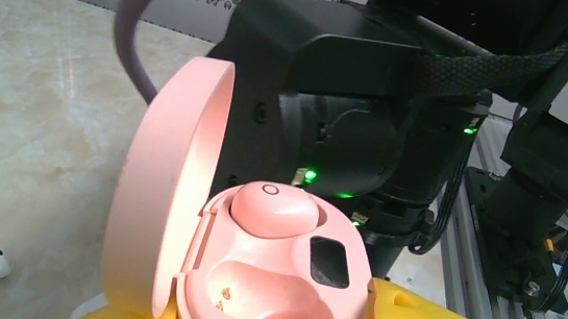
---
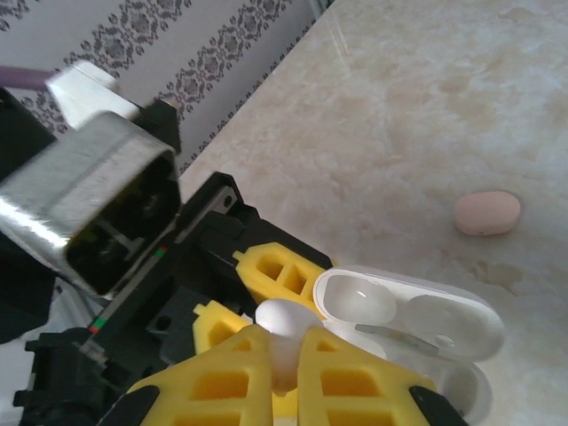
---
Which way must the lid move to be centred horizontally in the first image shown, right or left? right
